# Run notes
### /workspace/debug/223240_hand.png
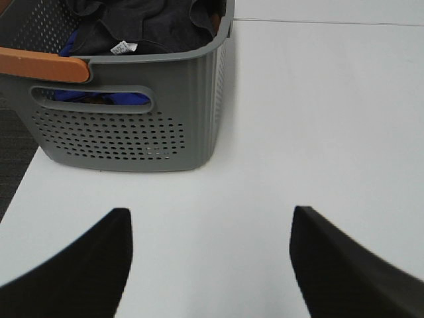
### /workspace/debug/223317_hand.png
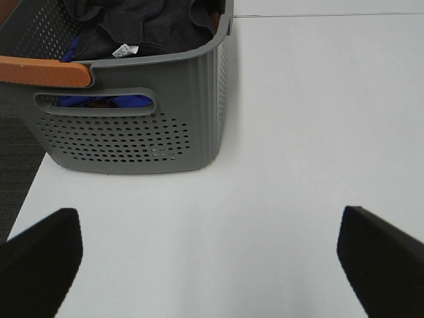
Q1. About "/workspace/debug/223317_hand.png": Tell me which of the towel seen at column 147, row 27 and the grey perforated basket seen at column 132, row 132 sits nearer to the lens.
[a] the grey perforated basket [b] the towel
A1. a

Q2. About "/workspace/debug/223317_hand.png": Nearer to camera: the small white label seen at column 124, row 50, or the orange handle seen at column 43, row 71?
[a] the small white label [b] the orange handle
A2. b

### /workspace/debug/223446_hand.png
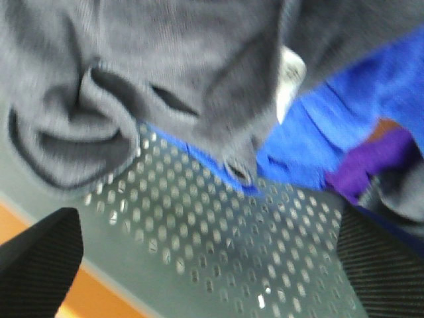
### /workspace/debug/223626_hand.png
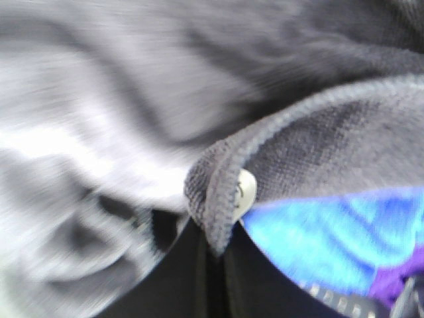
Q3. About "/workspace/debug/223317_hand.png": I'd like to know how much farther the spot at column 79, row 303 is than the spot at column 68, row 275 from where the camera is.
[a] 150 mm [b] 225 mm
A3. b

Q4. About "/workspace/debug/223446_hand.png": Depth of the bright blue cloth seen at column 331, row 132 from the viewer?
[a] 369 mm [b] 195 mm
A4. b

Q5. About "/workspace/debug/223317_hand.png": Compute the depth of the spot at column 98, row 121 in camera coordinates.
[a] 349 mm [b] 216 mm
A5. a

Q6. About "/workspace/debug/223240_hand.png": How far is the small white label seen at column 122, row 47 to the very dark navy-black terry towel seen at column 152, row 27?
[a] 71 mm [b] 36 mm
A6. a

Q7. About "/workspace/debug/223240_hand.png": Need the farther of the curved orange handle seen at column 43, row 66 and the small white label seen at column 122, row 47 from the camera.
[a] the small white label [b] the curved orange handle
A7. a

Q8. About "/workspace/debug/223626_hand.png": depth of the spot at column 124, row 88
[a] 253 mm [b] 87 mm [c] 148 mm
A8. c

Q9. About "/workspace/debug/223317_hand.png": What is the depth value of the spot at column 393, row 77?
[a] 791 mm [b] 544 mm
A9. b

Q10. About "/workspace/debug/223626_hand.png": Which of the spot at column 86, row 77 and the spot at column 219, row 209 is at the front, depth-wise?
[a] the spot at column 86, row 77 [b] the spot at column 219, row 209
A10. b

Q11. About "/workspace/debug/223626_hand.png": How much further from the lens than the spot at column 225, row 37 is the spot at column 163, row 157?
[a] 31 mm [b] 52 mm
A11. a

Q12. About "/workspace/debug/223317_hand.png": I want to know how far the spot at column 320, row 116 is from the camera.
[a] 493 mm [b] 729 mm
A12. a

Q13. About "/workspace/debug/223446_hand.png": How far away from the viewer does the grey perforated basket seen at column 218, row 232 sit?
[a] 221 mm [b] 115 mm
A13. a

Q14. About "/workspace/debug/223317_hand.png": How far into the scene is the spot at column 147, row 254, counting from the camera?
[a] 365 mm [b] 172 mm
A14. a

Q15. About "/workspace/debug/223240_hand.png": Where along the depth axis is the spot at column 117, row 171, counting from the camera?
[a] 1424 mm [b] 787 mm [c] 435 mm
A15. c

